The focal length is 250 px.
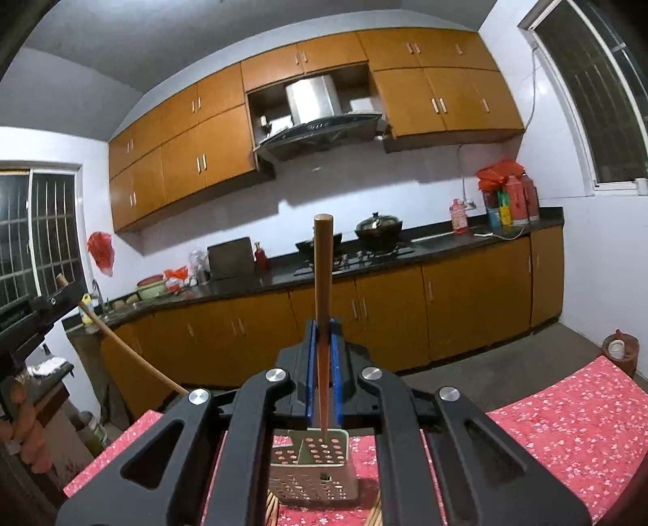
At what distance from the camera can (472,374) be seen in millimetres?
1184

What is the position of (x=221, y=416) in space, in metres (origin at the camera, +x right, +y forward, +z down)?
(-0.032, 0.063, 0.049)

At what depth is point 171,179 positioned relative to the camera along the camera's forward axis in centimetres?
158.2

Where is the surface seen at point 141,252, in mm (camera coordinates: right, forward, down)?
(-1917, 2125, -111)

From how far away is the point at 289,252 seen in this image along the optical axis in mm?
1930

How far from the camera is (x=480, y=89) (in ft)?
3.966

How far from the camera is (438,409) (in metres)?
0.060

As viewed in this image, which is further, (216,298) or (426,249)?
(216,298)

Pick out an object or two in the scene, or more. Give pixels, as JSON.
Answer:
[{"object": "cloth", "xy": [567, 425]}]

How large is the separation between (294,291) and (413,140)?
4.134 ft

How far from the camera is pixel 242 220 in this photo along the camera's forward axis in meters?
1.944

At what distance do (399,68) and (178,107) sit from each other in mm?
1696

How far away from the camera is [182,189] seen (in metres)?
1.585

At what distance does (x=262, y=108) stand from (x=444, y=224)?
1700mm

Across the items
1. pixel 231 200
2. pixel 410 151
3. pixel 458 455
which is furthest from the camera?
pixel 231 200

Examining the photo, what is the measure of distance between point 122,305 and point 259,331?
1.420 meters

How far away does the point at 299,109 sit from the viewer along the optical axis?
4.795 feet

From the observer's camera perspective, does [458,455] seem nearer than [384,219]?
Yes
